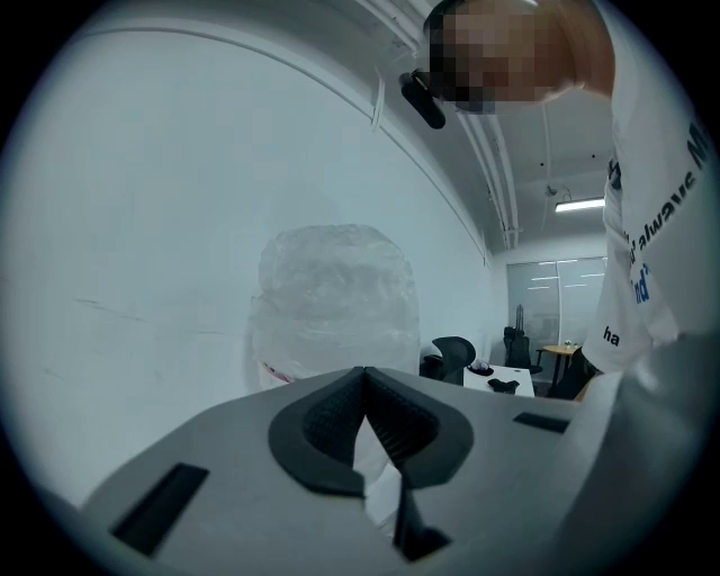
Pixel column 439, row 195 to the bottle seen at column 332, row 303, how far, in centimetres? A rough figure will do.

About 127 centimetres.

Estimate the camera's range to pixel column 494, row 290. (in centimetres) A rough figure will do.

About 301 centimetres.

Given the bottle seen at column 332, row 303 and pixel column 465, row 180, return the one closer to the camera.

The bottle seen at column 332, row 303.

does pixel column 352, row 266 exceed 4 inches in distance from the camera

Yes.

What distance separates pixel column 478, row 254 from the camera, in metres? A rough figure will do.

About 1.91 metres.

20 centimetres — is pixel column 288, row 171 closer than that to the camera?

No.

